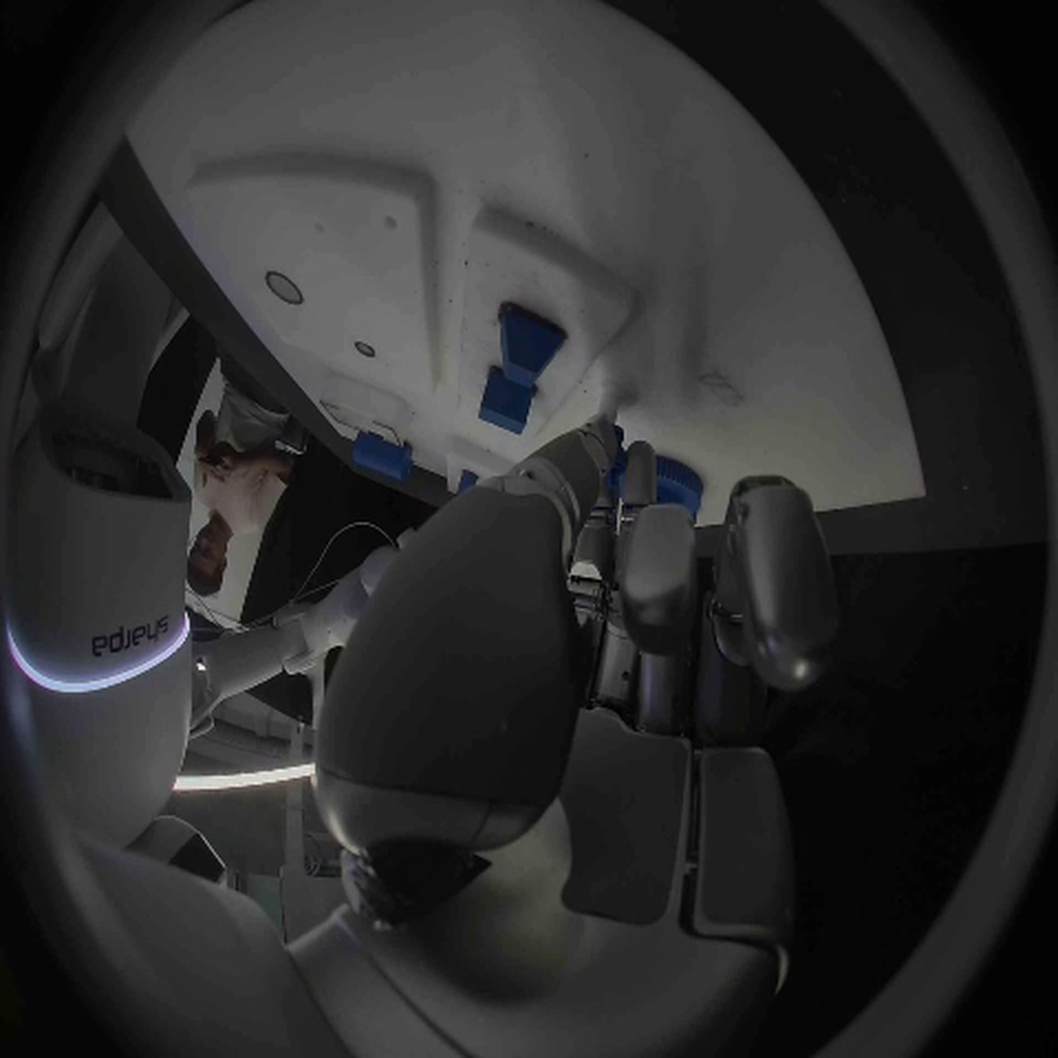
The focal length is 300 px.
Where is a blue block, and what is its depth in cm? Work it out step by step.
Pixel: (530, 342)
Endpoints: (507, 376), (536, 317)
Size in pixels = √((536 − 507)² + (376 − 317)²) = 66 px
Actual size ≈ 1.9 cm
Distance = focal length × actual size / size in pixels = 300 × 1.9 / 66 = 8.6 cm
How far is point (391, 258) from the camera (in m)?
0.077
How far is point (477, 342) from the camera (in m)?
0.108
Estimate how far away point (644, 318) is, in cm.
8.4
